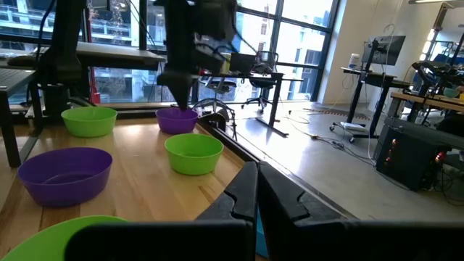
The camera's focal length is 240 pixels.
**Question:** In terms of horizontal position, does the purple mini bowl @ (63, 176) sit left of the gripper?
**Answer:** yes

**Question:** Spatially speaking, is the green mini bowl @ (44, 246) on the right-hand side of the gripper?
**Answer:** no

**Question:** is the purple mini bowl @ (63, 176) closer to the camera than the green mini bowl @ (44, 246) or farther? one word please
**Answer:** farther

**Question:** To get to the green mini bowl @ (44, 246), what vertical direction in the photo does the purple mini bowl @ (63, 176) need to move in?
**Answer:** down

